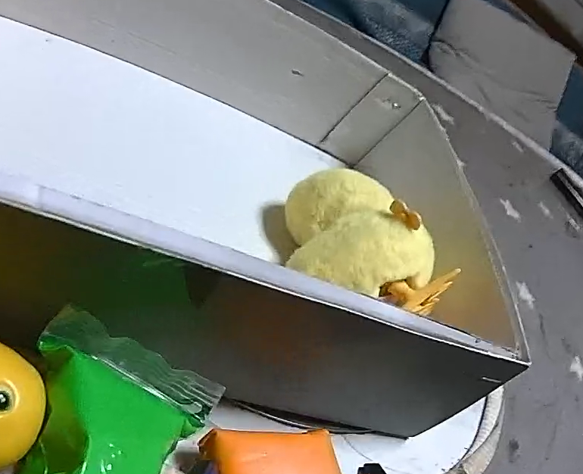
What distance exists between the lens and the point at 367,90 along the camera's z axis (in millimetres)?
325

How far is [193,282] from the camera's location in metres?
0.142

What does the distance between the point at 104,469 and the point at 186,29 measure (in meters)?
0.237

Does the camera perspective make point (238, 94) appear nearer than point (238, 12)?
No

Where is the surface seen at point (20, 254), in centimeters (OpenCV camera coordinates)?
(-6.7, 0.2, 12.8)

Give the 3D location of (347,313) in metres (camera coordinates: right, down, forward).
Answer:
(0.016, 0.022, 0.160)

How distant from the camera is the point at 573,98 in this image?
7.216ft

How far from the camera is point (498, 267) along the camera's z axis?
0.797 ft

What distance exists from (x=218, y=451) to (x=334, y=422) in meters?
0.081

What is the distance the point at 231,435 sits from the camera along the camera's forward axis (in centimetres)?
15.8

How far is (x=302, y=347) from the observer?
6.74 inches

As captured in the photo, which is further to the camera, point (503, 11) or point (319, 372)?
point (503, 11)

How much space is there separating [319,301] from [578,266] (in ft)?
1.557

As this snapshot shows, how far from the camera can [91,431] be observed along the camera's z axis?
0.412ft

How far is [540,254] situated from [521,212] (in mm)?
52

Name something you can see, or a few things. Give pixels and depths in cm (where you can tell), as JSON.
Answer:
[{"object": "green packet", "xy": [102, 419], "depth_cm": 13.1}, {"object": "plush yellow chick", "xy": [360, 243], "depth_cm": 22.5}, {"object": "white box", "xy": [102, 200]}]

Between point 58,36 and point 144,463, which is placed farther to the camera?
point 58,36

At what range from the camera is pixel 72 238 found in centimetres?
12.6
